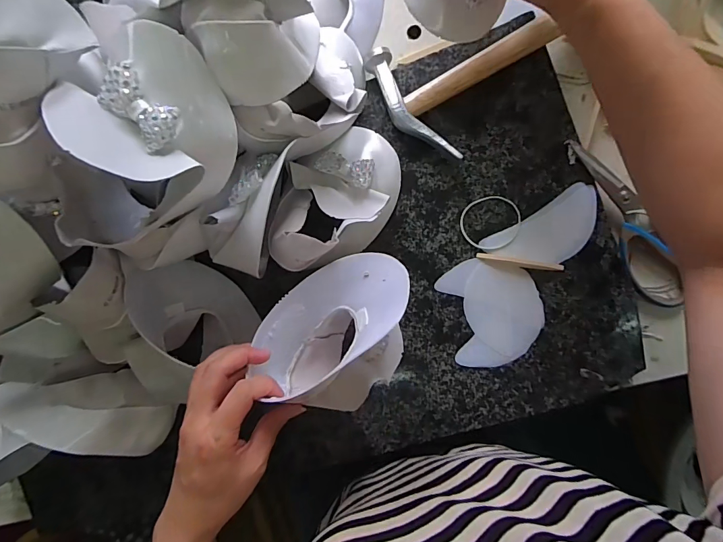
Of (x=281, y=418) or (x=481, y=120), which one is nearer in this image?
(x=281, y=418)

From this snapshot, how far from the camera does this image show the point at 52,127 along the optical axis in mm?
240

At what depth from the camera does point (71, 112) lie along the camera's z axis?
253mm

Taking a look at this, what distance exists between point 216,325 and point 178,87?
257mm

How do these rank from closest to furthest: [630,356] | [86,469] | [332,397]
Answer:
[332,397] → [630,356] → [86,469]

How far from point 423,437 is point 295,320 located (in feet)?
0.613

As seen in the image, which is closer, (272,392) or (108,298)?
(272,392)

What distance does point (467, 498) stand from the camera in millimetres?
305

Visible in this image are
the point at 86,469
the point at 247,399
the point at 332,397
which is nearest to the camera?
the point at 247,399

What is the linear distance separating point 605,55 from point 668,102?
50 mm

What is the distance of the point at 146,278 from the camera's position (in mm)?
383

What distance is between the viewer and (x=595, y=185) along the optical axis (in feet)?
1.251

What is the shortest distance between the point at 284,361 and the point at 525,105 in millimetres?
346

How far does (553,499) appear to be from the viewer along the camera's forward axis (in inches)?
10.40

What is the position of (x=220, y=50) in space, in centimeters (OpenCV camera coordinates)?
(-10.1, -15.8, 28.1)

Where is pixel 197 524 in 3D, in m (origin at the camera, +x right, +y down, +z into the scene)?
(-0.123, 0.189, 0.293)

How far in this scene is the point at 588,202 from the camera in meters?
0.379

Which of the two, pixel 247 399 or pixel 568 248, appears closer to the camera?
pixel 247 399

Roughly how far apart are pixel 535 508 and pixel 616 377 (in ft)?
0.606

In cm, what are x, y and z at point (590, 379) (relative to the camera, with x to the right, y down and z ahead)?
(22.5, 10.6, 38.5)

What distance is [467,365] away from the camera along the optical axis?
40.5 cm

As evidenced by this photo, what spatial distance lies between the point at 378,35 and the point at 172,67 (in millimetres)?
242

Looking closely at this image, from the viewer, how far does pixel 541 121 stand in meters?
0.388
